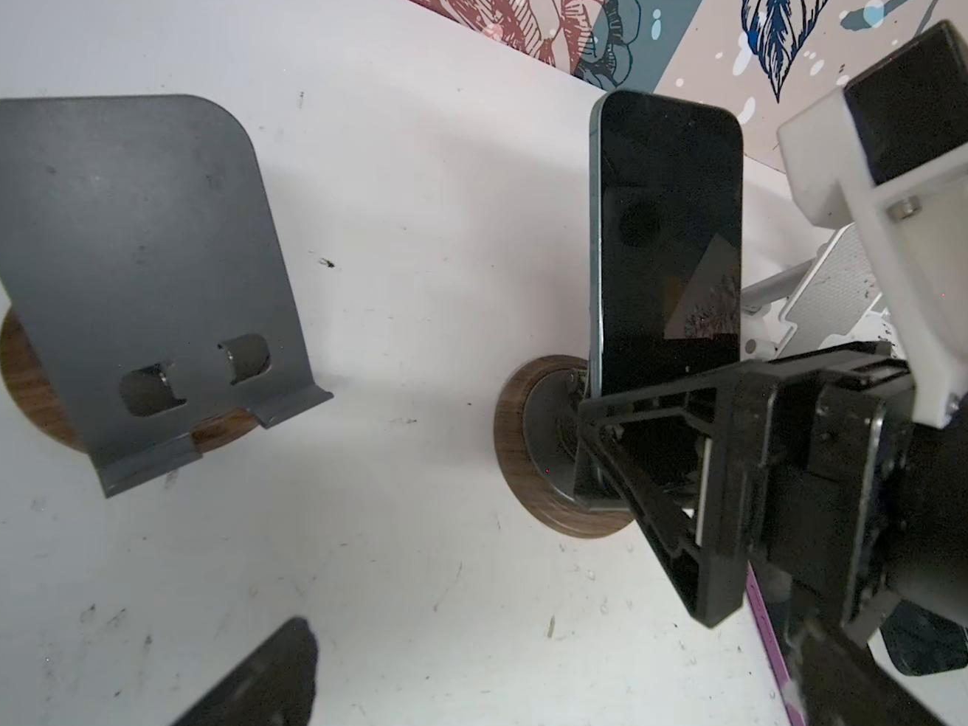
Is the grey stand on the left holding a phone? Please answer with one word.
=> No
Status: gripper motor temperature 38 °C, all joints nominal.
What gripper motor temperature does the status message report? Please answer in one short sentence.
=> The reported gripper motor temperature is 38 °C.
In the eye-in-hand camera, how far vertically is the glossy black phone seen at <668, 244> from the gripper's approach line (metres)?
=> Shift 0.036 m up to line up.
Is the gripper currently to the right of the glossy black phone seen at <668, 244>, so that it must move left? (yes/no)
=> no
how far is the hand from the round wooden stand seen at <520, 451> at the finger tips
In metres, please.
=> It measures 0.148 m.
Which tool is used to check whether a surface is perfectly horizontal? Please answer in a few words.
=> A spirit level.
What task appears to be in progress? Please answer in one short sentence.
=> A robotic gripper appears to be placing a phone on a stand or removing it from one.
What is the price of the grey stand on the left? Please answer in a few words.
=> The photo cannot show that.
